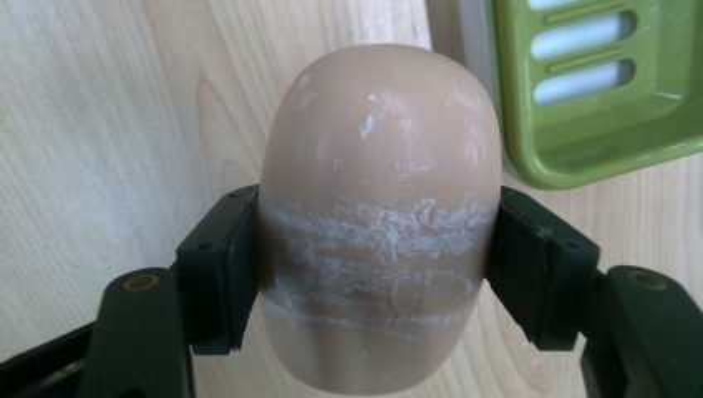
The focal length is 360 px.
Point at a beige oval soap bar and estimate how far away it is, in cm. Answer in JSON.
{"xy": [378, 194], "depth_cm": 6.6}
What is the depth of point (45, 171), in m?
0.132
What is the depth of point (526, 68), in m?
0.109
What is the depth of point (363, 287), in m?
0.071
